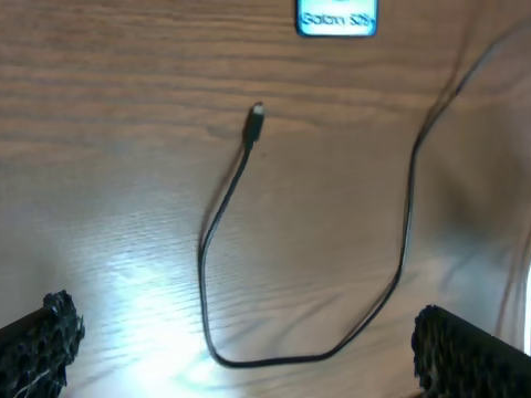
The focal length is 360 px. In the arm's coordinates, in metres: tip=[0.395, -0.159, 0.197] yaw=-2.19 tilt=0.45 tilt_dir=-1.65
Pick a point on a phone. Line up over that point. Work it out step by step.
Phone: at (330, 18)
Going straight down, the gripper lands at: (143, 186)
Offset right in the picture ≈ 0.149 m
Offset up in the picture ≈ 0.132 m
Picture right, in the arm's axes = (cos(yaw), sin(yaw)) = (cos(-2.19), sin(-2.19)) = (-0.580, -0.814)
Picture up, in the arm's axes = (-sin(yaw), cos(yaw)) = (0.814, -0.580)
Move = offset right × picture right + offset up × picture up = 0.149 × (-0.580, -0.814) + 0.132 × (0.814, -0.580) = (0.021, -0.198) m
Goal = tip + move = (0.395, -0.159) + (0.021, -0.198) = (0.416, -0.357) m
Distance to move = √(0.021² + (-0.198)²) = 0.199 m
Lined up to begin with (within 0.02 m)? 0.199 ≥ 0.02, so no
